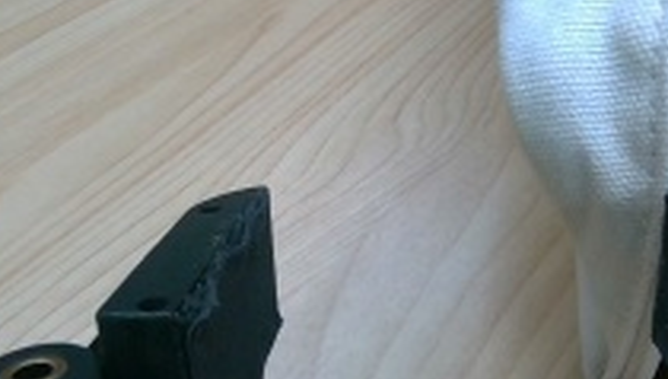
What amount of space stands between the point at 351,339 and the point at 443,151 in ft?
0.229

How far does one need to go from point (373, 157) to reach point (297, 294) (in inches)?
2.08

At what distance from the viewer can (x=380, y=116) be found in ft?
0.740

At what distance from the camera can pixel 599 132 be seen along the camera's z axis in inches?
4.25

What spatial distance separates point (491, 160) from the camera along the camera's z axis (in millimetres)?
208

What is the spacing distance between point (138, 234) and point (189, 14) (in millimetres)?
102

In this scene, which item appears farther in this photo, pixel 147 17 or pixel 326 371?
pixel 147 17

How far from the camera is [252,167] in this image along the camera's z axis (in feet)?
0.708

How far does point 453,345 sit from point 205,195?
0.285 ft

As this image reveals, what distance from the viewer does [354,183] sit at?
0.680 feet

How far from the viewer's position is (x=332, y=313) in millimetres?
179

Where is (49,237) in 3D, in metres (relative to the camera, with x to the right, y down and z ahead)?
(-0.079, 0.014, 0.205)

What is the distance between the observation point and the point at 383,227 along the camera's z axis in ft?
0.641

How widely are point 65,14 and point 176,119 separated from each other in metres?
0.078

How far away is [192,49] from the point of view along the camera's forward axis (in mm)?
257

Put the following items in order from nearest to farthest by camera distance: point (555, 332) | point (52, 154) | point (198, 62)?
point (555, 332)
point (52, 154)
point (198, 62)

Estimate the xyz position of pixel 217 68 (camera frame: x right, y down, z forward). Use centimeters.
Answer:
(-3.9, -4.1, 24.9)

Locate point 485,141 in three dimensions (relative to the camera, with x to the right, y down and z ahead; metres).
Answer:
(0.047, -0.015, 0.214)

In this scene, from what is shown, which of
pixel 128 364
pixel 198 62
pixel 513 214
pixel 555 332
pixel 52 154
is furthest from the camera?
pixel 198 62

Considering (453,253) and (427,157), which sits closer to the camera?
(453,253)

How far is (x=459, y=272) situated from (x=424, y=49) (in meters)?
0.095

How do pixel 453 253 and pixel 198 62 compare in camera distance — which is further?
pixel 198 62

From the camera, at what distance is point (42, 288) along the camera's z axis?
0.193 m
